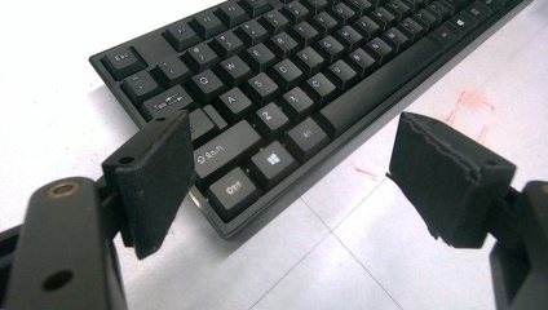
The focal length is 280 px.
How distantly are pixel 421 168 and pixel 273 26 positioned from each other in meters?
0.133

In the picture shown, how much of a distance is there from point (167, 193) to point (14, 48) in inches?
6.72

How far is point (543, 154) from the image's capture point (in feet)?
0.597

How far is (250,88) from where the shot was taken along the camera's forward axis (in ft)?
0.508

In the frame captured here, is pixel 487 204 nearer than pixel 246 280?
Yes

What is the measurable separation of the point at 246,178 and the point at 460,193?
3.31 inches

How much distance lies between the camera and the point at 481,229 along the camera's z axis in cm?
7.5

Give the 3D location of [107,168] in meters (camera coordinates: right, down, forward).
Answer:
(-0.042, 0.003, 0.071)

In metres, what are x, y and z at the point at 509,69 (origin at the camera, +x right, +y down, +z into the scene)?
(0.187, -0.068, 0.220)

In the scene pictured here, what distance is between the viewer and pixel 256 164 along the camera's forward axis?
0.134m

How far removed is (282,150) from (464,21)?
0.612 feet

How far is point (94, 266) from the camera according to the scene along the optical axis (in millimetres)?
50

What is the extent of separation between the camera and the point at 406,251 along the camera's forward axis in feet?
0.462

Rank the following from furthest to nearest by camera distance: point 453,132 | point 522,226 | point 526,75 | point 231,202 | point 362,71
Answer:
point 526,75 → point 362,71 → point 231,202 → point 453,132 → point 522,226

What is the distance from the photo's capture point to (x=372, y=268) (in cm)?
13.5

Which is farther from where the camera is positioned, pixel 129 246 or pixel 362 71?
pixel 362 71

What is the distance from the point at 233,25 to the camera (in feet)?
0.589

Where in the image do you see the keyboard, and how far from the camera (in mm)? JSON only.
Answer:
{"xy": [291, 78], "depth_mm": 160}
